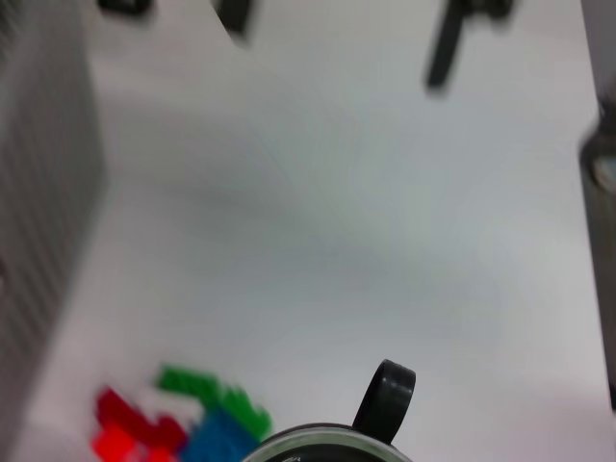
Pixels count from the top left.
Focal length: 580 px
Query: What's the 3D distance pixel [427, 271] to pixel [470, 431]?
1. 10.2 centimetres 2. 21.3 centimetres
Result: 1
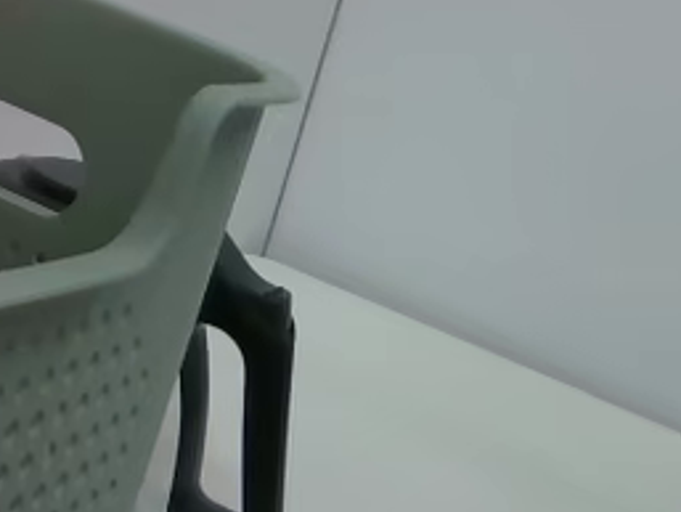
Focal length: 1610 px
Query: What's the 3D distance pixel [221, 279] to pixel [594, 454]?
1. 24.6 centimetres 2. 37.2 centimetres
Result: 2
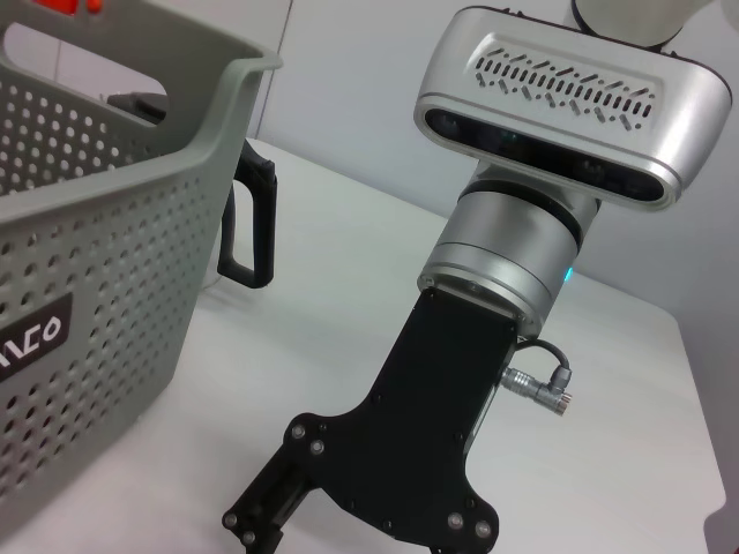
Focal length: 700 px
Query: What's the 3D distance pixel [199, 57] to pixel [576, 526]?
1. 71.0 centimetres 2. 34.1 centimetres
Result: 2
